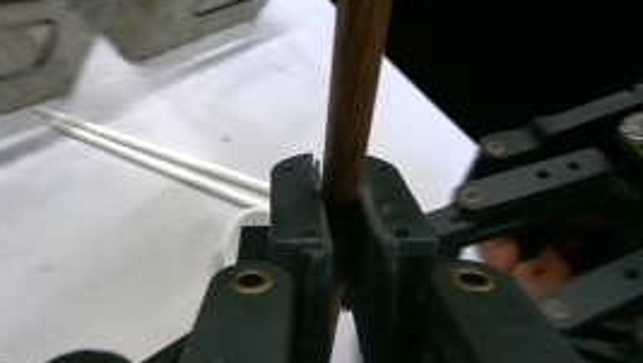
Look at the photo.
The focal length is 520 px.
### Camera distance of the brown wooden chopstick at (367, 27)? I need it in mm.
73 millimeters

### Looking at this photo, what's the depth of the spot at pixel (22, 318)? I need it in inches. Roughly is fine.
8 inches

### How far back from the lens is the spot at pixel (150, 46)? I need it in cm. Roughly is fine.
30 centimeters

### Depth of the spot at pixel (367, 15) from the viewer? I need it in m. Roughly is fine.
0.07 meters

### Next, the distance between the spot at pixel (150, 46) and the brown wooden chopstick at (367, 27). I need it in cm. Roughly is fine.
26 centimeters

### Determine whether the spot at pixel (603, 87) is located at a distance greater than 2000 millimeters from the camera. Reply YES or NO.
NO

